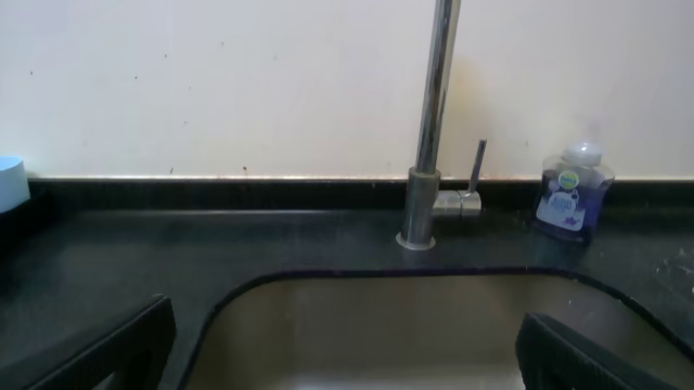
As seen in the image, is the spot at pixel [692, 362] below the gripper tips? yes
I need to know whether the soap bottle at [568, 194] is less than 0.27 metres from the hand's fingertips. no
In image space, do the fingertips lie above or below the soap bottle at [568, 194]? below
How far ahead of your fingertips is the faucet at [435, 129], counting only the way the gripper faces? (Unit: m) 0.256
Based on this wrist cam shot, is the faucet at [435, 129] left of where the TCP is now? no
